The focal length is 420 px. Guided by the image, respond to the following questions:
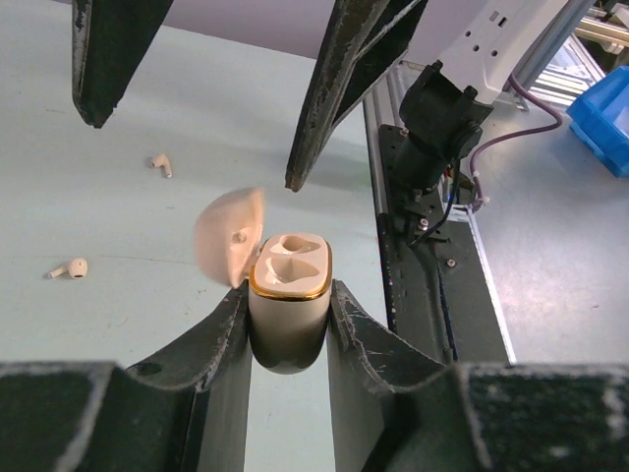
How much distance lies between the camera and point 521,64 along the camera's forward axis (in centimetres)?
77.6

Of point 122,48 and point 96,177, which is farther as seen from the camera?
point 96,177

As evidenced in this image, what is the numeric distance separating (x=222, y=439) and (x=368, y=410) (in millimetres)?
36

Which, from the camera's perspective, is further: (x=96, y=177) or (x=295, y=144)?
(x=96, y=177)

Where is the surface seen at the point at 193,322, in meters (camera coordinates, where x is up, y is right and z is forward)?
(-0.076, -0.108, 0.371)

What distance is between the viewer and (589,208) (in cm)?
62.6

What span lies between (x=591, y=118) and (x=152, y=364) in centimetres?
82.9

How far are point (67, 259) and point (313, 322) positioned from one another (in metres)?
0.346

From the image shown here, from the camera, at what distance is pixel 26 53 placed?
0.529 meters

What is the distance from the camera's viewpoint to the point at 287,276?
0.117m

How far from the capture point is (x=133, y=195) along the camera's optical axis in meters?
0.437

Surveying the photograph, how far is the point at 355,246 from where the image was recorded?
472 millimetres

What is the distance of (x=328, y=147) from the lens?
564 mm

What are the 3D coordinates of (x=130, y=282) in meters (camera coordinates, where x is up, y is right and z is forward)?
(-0.042, -0.168, 0.377)

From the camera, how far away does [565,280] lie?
52.1 cm

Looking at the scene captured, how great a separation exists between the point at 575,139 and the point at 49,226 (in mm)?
800

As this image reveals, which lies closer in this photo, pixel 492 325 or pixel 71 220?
pixel 71 220
